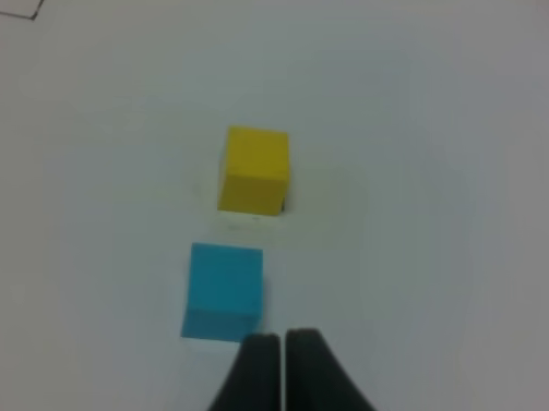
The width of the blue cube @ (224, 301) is 3.9 centimetres.
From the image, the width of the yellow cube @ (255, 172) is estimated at 4.3 centimetres.
